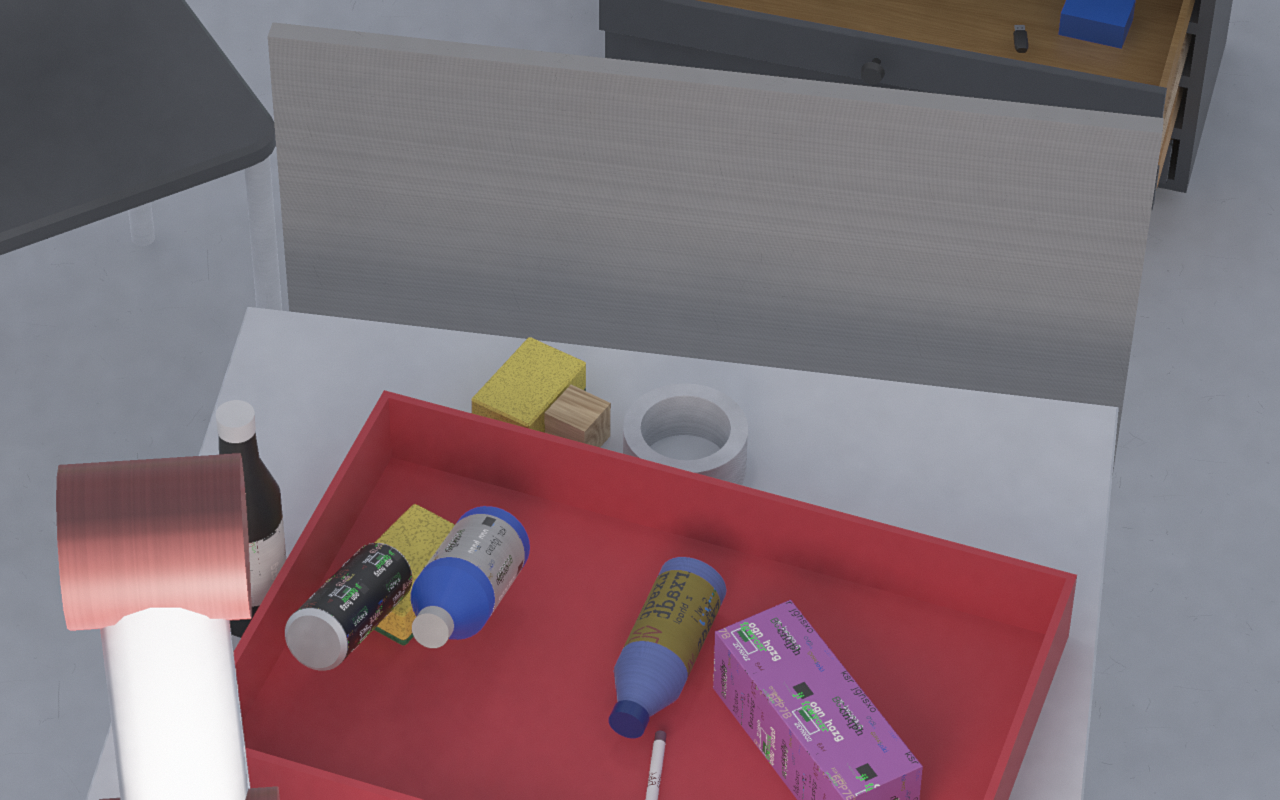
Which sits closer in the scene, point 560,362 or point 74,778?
point 560,362

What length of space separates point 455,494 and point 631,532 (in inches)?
6.07

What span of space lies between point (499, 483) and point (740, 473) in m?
0.203

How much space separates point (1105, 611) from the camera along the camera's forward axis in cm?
408.7

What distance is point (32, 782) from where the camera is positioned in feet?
12.814

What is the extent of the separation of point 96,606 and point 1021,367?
1478 millimetres

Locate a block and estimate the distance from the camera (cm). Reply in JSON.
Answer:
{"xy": [579, 417], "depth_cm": 316.6}

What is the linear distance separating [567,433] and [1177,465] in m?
1.266

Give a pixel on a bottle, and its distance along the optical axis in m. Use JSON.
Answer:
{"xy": [468, 576], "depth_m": 2.926}

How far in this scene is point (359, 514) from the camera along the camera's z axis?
3.137 metres

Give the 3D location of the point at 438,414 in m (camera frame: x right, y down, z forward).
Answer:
(-0.168, 0.012, 3.125)

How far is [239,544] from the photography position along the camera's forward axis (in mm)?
2145

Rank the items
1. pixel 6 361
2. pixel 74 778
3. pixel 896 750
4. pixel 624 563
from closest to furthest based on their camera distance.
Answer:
pixel 896 750 → pixel 624 563 → pixel 74 778 → pixel 6 361

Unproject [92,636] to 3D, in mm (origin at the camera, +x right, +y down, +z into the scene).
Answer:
(-591, 255, 4048)

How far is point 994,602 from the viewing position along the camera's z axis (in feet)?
9.994

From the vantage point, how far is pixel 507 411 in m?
3.173

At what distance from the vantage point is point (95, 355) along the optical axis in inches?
171.26

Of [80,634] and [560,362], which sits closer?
[560,362]

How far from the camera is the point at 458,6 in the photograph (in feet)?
15.754
